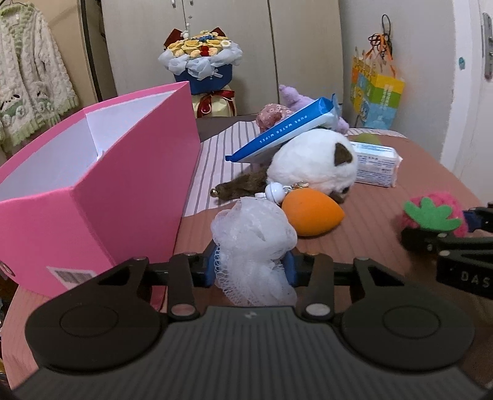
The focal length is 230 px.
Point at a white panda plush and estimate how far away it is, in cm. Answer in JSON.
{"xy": [320, 157], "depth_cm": 18.3}
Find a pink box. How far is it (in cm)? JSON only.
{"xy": [95, 195], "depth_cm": 8.9}
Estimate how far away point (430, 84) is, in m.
0.454
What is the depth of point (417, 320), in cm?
4.6
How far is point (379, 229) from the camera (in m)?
0.184
